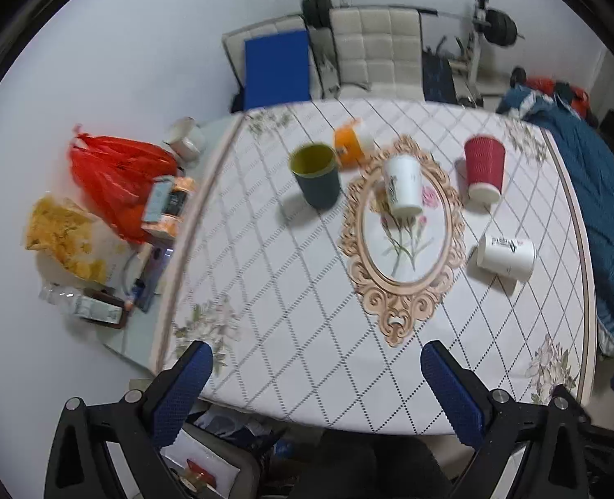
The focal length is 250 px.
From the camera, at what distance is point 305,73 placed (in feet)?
2.910

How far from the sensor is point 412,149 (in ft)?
1.492

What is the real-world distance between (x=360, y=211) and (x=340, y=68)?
96.8 centimetres

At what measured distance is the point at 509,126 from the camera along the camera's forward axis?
0.425m

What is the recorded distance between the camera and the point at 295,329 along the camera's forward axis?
0.380m

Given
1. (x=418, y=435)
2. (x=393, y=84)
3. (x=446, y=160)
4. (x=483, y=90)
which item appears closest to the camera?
(x=418, y=435)

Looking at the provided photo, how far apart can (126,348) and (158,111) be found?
0.739 meters

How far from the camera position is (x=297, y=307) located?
39.3 cm

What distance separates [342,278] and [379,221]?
11.8 cm

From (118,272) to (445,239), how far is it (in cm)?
73.3

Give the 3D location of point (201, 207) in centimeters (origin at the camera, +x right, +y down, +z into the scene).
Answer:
(-23.7, -9.6, 52.8)

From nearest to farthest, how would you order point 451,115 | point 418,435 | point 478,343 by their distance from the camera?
point 418,435
point 478,343
point 451,115

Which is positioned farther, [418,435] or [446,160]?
[446,160]

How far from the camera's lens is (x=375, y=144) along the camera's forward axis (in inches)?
18.83

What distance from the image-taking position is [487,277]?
1.093 feet

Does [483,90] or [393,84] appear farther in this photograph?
[483,90]

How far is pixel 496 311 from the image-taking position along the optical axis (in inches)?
12.17

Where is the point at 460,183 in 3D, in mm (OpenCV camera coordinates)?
(287, -130, 403)

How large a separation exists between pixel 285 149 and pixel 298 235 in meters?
0.218

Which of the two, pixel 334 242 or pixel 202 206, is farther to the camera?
pixel 202 206

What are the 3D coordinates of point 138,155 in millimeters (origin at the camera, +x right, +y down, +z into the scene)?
(-402, -231, 477)

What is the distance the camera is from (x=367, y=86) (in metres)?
1.008

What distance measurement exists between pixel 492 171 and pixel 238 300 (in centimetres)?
49.6
